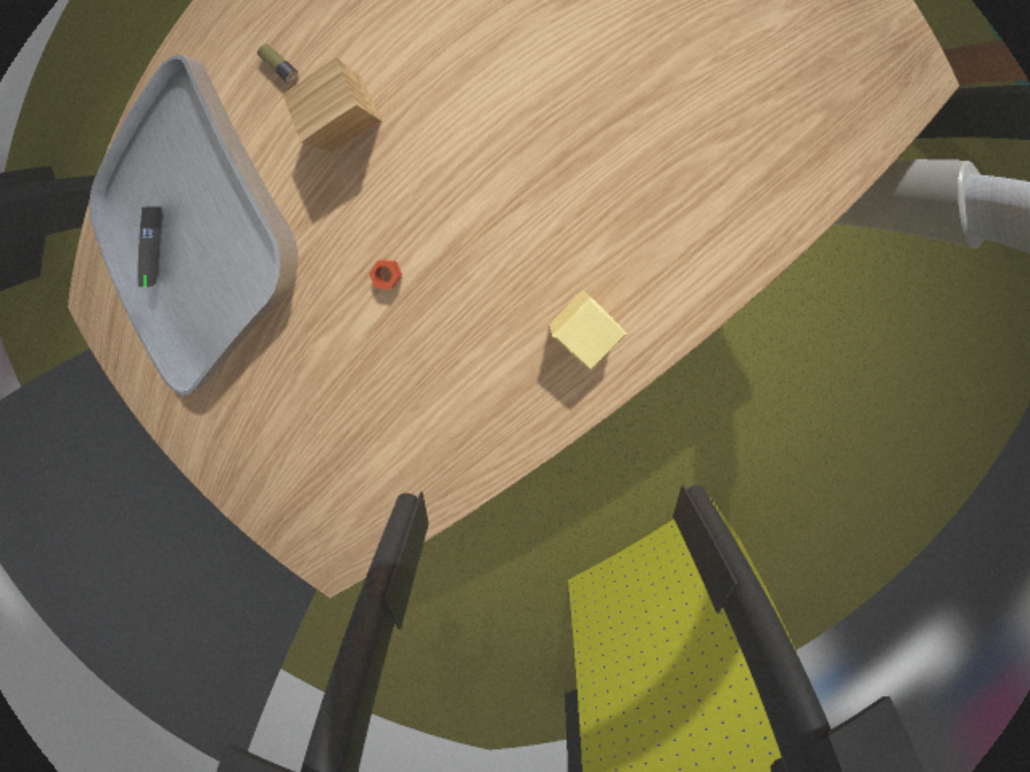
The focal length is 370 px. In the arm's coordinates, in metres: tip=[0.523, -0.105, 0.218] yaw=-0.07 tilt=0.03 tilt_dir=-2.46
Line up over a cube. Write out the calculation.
Cube: pixel (586, 330)
Where the gripper would land: (540, 359)
Error right in the picture ≈ 0.022 m
Error up in the picture ≈ 0.026 m
Picture right, in the arm's axes = (cos(yaw), sin(yaw)) = (cos(-0.07), sin(-0.07)) = (0.998, -0.070)
Picture up, in the arm's axes = (-sin(yaw), cos(yaw)) = (0.070, 0.998)
Move = error right × picture right + error up × picture up = 0.022 × (0.998, -0.070) + 0.026 × (0.070, 0.998) = (0.024, 0.024) m
Target = tip + move = (0.523, -0.105) + (0.024, 0.024) = (0.547, -0.081) m
Length of the move = √(0.024² + 0.024²) = 0.034 m
Lined up before moving (within 0.02 m)? 0.034 ≥ 0.02, so no
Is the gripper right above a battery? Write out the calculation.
Battery: pixel (277, 63)
Where the gripper would land: (540, 359)
Error right in the picture ≈ -0.162 m
Error up in the picture ≈ 0.210 m
Picture right, in the arm's axes = (cos(yaw), sin(yaw)) = (cos(-0.07), sin(-0.07)) = (0.998, -0.070)
Picture up, in the arm's axes = (-sin(yaw), cos(yaw)) = (0.070, 0.998)
Move = error right × picture right + error up × picture up = -0.162 × (0.998, -0.070) + 0.210 × (0.070, 0.998) = (-0.147, 0.221) m
Target = tip + move = (0.523, -0.105) + (-0.147, 0.221) = (0.376, 0.116) m
Length of the move = √((-0.147)² + 0.221²) = 0.265 m
Lined up (within 0.02 m)? 0.265 ≥ 0.02, so no
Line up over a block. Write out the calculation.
Block: pixel (330, 106)
Where the gripper would land: (540, 359)
Error right in the picture ≈ -0.105 m
Error up in the picture ≈ 0.153 m
Picture right, in the arm's axes = (cos(yaw), sin(yaw)) = (cos(-0.07), sin(-0.07)) = (0.998, -0.070)
Picture up, in the arm's axes = (-sin(yaw), cos(yaw)) = (0.070, 0.998)
Move = error right × picture right + error up × picture up = -0.105 × (0.998, -0.070) + 0.153 × (0.070, 0.998) = (-0.094, 0.160) m
Target = tip + move = (0.523, -0.105) + (-0.094, 0.160) = (0.429, 0.055) m
Length of the move = √((-0.094)² + 0.160²) = 0.186 m
Lined up before moving (within 0.02 m)? 0.186 ≥ 0.02, so no
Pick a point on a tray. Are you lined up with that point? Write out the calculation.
Tray: pixel (193, 227)
Where the gripper would land: (540, 359)
Error right in the picture ≈ -0.252 m
Error up in the picture ≈ 0.114 m
Picture right, in the arm's axes = (cos(yaw), sin(yaw)) = (cos(-0.07), sin(-0.07)) = (0.998, -0.070)
Picture up, in the arm's axes = (-sin(yaw), cos(yaw)) = (0.070, 0.998)
Move = error right × picture right + error up × picture up = -0.252 × (0.998, -0.070) + 0.114 × (0.070, 0.998) = (-0.244, 0.131) m
Target = tip + move = (0.523, -0.105) + (-0.244, 0.131) = (0.279, 0.026) m
Length of the move = √((-0.244)² + 0.131²) = 0.277 m
Lined up (within 0.02 m)? 0.277 ≥ 0.02, so no
